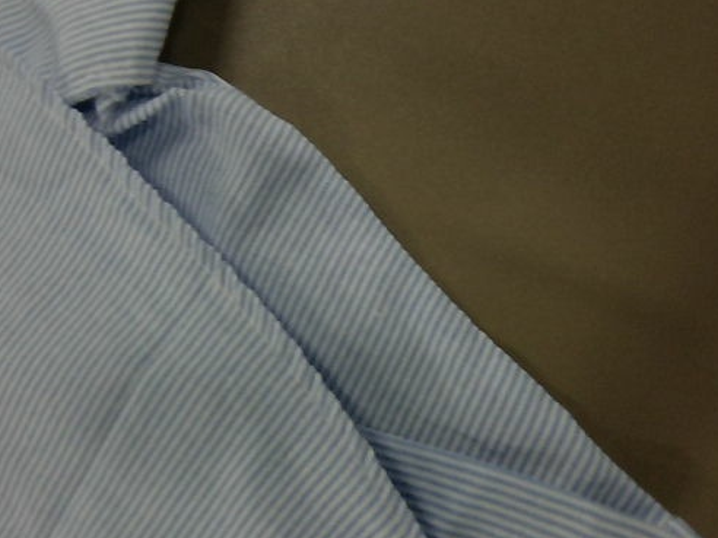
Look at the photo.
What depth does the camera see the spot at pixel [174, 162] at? 190 millimetres
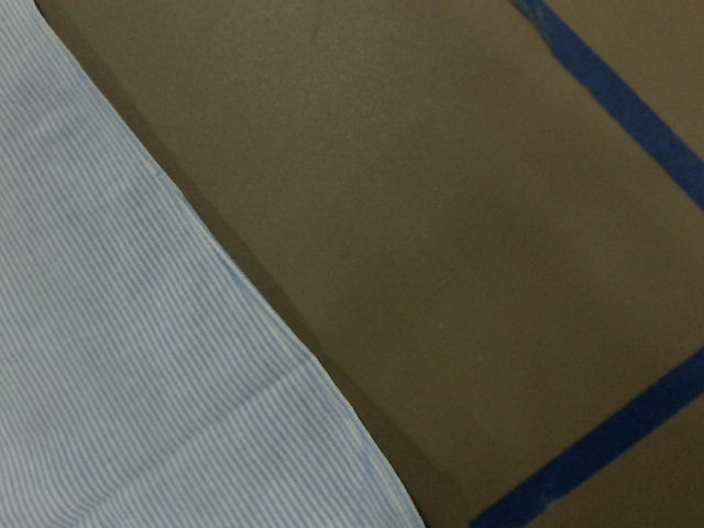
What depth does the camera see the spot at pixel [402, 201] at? 168 millimetres
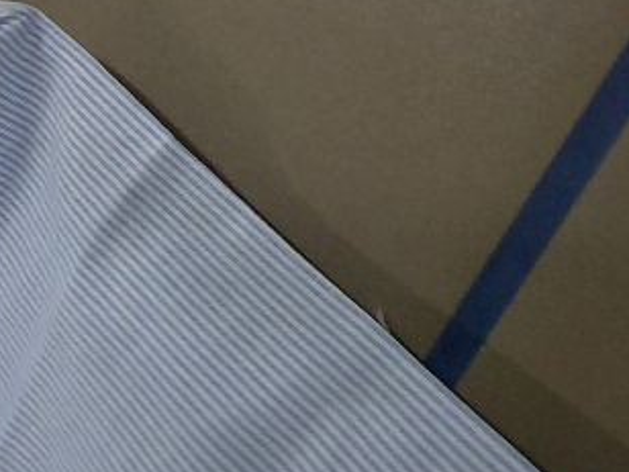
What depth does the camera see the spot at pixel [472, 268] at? 228 millimetres
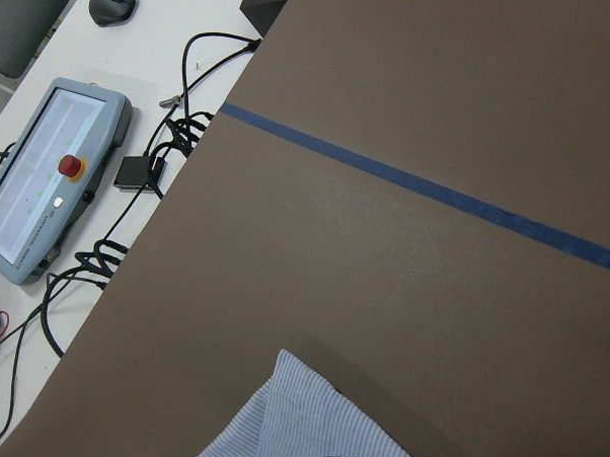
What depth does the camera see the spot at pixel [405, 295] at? 281 millimetres
